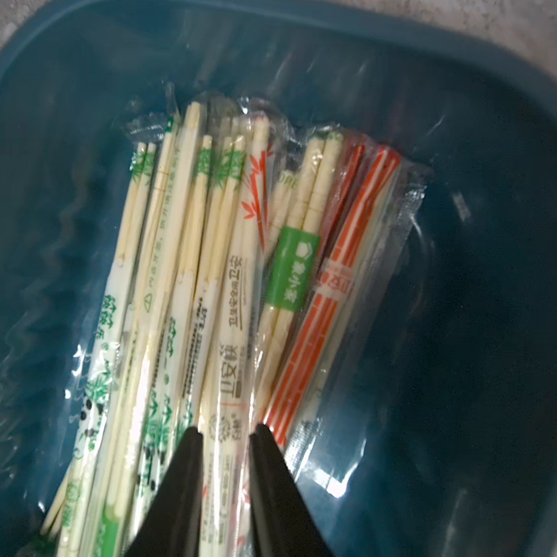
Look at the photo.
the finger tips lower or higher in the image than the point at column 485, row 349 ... lower
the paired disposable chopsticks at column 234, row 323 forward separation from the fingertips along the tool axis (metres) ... 0.036
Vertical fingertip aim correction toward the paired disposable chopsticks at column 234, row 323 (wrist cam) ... up
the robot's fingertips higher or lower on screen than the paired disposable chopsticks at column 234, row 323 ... lower
